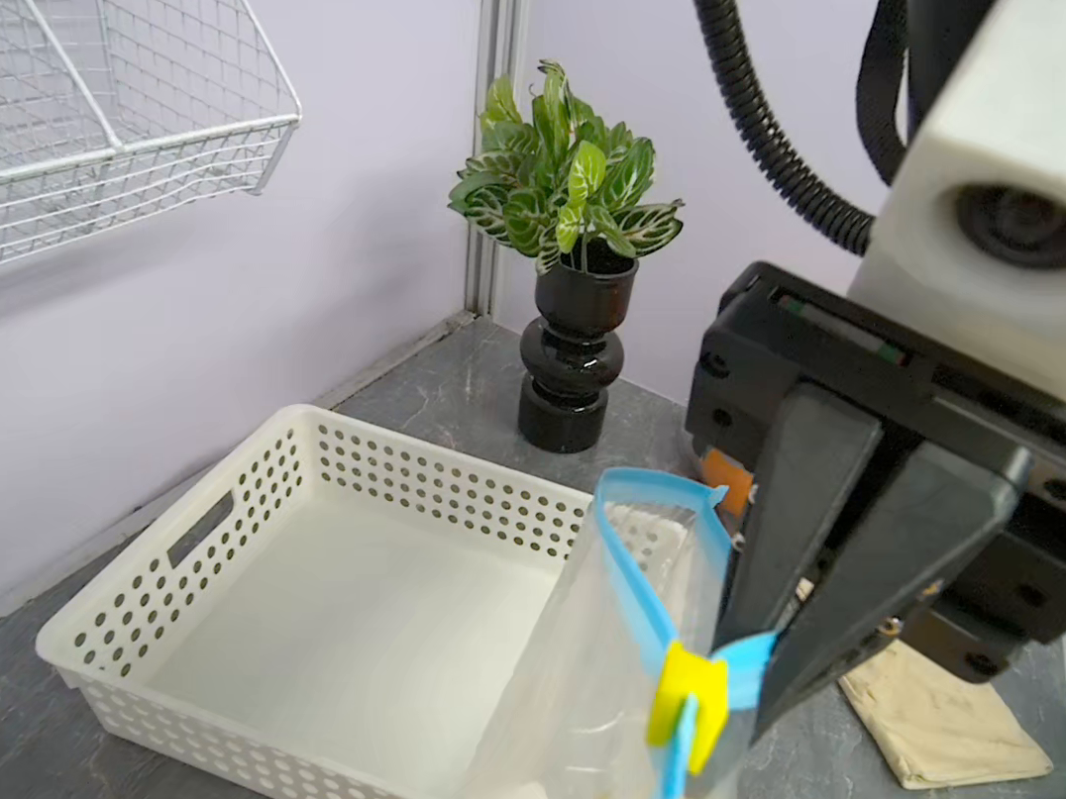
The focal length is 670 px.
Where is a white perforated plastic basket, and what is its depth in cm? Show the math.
Position in the image: (297, 639)
Edge pixels: (231, 779), (372, 426)
Apparent span = √((372 - 231)² + (779 - 426)²) = 380 px
Physical span ≈ 26.4 cm
Distance from the camera = focal length · physical span / apparent span = 670 · 26.4 / 380 = 46.5 cm
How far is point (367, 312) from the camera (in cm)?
74.6
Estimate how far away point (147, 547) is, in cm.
41.7
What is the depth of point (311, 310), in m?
0.668
